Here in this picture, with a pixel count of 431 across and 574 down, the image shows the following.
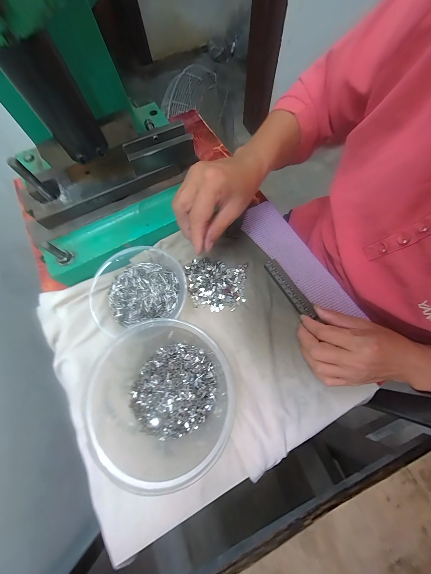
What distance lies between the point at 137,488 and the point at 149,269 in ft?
0.746

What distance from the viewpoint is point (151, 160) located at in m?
0.268

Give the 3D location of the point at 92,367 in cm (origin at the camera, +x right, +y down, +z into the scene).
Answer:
(-16.6, 10.8, 27.0)

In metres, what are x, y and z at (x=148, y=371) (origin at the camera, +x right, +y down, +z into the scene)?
(-0.087, 0.109, 0.259)

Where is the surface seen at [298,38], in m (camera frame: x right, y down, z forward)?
(0.417, -1.251, 1.010)

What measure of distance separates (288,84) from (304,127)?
4.274 feet

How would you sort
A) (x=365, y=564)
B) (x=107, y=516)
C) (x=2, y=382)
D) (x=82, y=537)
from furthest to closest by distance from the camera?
1. (x=2, y=382)
2. (x=82, y=537)
3. (x=107, y=516)
4. (x=365, y=564)

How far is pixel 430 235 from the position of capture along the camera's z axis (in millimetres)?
190

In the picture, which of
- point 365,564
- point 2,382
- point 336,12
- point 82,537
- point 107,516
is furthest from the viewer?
point 336,12

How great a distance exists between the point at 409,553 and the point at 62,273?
458 mm

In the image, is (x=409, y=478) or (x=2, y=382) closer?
(x=409, y=478)

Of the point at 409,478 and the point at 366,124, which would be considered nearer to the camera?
the point at 409,478

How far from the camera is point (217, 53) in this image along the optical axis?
1944 millimetres

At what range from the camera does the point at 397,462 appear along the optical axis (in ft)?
0.669

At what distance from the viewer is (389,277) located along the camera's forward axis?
9.68 inches

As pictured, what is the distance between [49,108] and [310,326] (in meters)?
0.359

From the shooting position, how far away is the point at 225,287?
0.290 m

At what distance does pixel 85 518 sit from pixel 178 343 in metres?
0.386

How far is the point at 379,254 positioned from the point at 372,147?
0.123 m

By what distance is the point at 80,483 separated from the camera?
388 millimetres

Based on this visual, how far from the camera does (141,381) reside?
251 mm

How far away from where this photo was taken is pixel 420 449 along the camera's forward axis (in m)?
0.207

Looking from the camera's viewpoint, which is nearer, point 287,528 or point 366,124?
point 287,528
